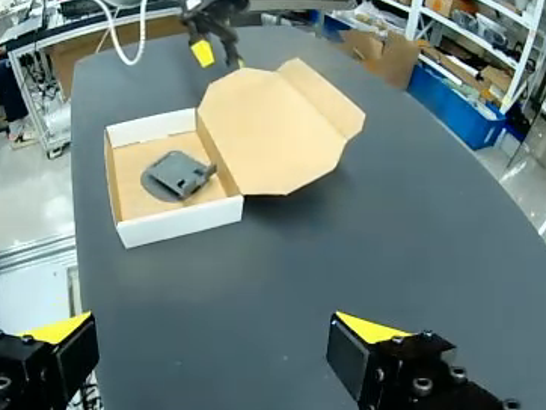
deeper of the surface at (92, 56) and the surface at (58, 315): The surface at (58, 315)
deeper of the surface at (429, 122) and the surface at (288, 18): The surface at (288, 18)
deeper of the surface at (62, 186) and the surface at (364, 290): The surface at (62, 186)
